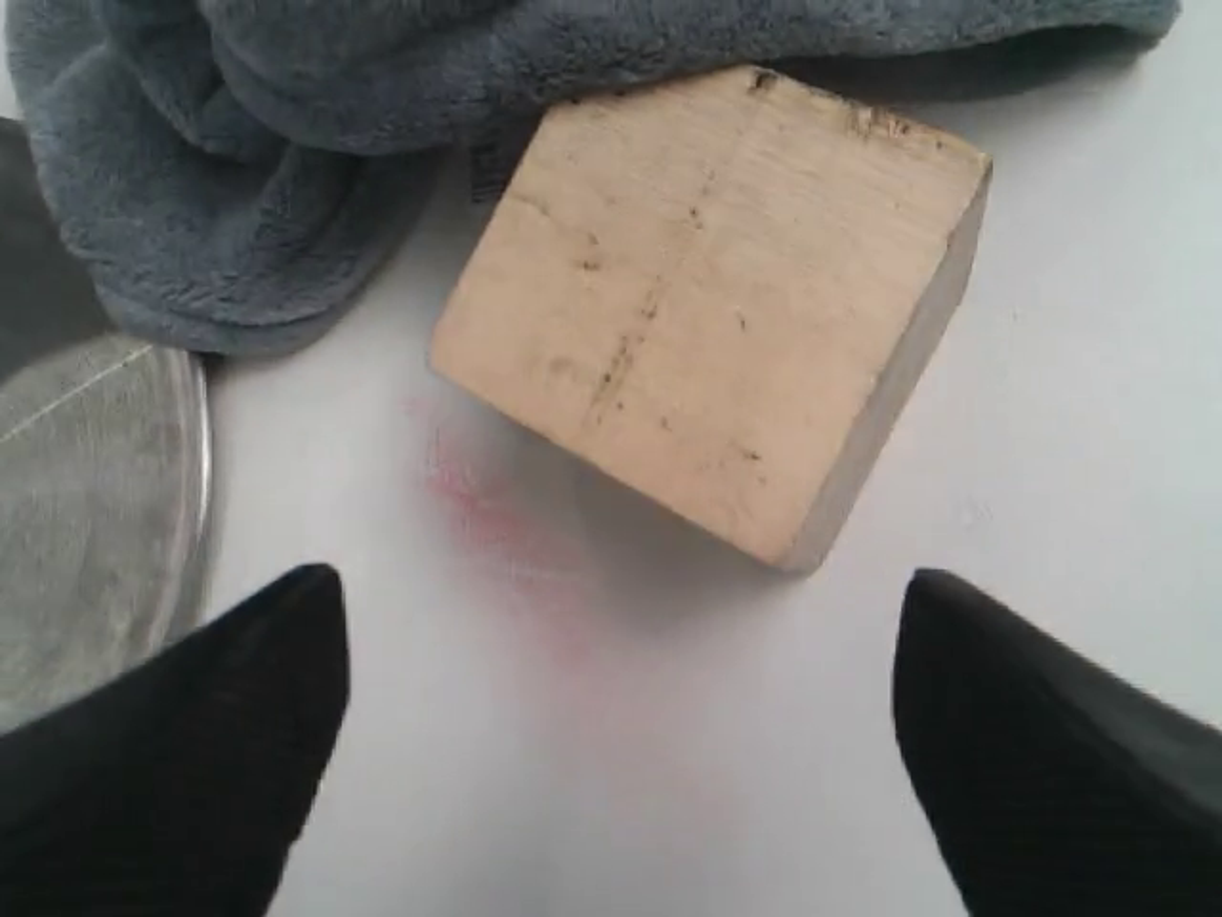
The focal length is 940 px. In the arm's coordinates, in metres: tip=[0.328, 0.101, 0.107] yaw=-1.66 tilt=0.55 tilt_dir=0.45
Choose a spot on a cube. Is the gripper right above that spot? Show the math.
Cube: pixel (705, 306)
Where the gripper would land: (753, 606)
Gap right in the image: about 0.002 m
Gap up in the image: about 0.058 m
Image right, in the arm's axes = (cos(yaw), sin(yaw)) = (cos(-1.66), sin(-1.66)) = (-0.089, -0.996)
Image up, in the arm's axes = (-sin(yaw), cos(yaw)) = (0.996, -0.089)
Move = gap right * image right + gap up * image up = 0.002 * (-0.089, -0.996) + 0.058 * (0.996, -0.089) = (0.058, -0.007) m
Target = tip + move = (0.328, 0.101) + (0.058, -0.007) = (0.386, 0.094) m
Length of the move = sqrt(0.058^2 + (-0.007)^2) = 0.058 m
Lined up (within 0.02 m)? 0.058 >= 0.02, so no
